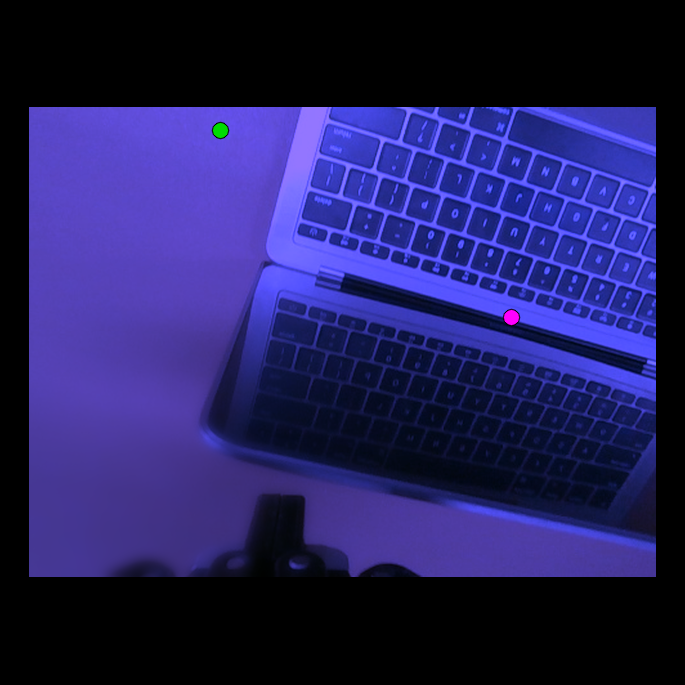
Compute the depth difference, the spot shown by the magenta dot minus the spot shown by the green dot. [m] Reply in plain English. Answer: The extra depth of the spot shown by the magenta dot over the spot shown by the green dot is 0.043m.
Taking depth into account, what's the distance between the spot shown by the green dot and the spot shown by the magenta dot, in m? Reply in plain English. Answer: distance from the spot shown by the green dot to the spot shown by the magenta dot is roughly 0.203m
